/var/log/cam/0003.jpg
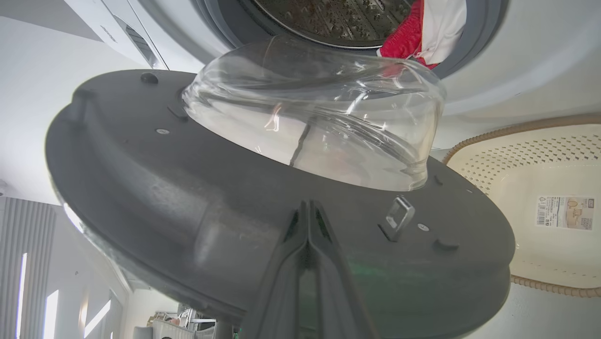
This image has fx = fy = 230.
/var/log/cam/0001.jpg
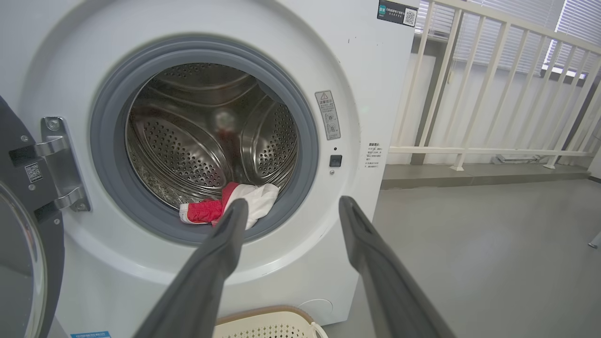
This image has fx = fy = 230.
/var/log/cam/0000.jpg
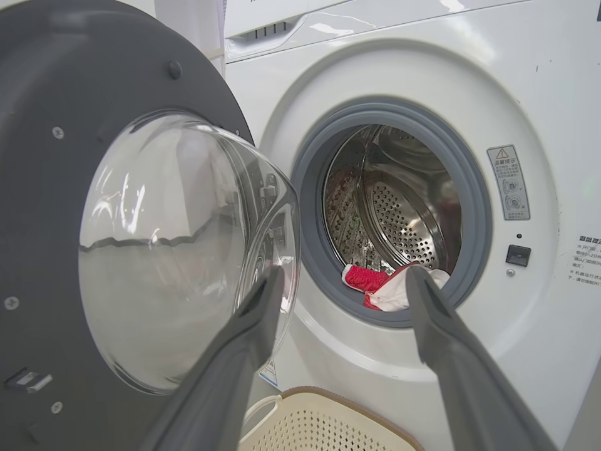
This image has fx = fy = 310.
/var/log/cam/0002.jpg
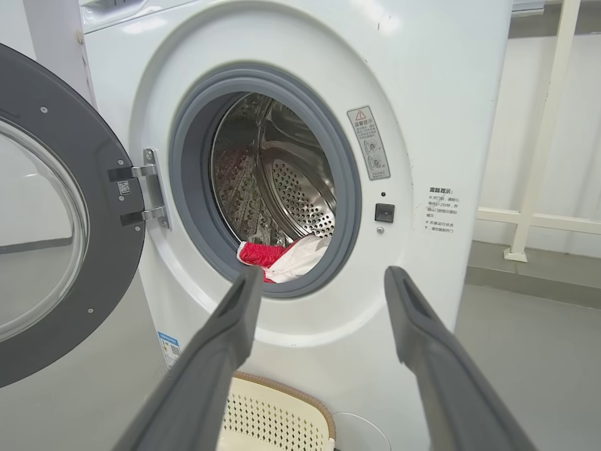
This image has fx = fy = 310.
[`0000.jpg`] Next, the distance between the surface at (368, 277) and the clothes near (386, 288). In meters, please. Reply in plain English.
The real-world distance between the surface at (368, 277) and the clothes near (386, 288) is approximately 0.040 m.

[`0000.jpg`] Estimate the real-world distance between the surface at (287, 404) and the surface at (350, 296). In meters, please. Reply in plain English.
distance from the surface at (287, 404) to the surface at (350, 296) is roughly 0.244 m

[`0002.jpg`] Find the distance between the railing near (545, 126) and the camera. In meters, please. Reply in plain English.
The estimated depth of the railing near (545, 126) from the camera is 0.994 m.

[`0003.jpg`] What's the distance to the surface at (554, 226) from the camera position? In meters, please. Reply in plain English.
The picture puts the surface at (554, 226) at a depth of 0.384 m.

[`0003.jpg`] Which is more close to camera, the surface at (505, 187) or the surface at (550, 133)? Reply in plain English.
In the comparison between the surface at (505, 187) and the surface at (550, 133), the closer to the camera is the surface at (550, 133).

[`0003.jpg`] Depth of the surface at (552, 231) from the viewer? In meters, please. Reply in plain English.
From where the picture was taken, the surface at (552, 231) is about 0.382 m away.

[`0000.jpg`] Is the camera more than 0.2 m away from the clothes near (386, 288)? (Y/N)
Y

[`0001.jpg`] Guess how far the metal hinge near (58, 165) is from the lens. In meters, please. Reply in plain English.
From where the picture was taken, the metal hinge near (58, 165) is about 0.293 m away.

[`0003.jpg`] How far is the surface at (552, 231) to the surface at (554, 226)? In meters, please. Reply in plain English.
A string stretched from the surface at (552, 231) to the surface at (554, 226) would measure 0.009 m.

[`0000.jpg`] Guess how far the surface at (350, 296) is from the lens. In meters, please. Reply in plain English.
The surface at (350, 296) is at a depth of 0.534 m.

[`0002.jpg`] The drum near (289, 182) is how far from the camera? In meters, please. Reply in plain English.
The camera is separated from the drum near (289, 182) by 0.869 m.

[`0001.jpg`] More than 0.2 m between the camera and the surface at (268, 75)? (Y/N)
Y

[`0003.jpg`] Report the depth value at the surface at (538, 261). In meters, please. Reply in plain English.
The z-distance from the camera to the surface at (538, 261) is 0.362 m.

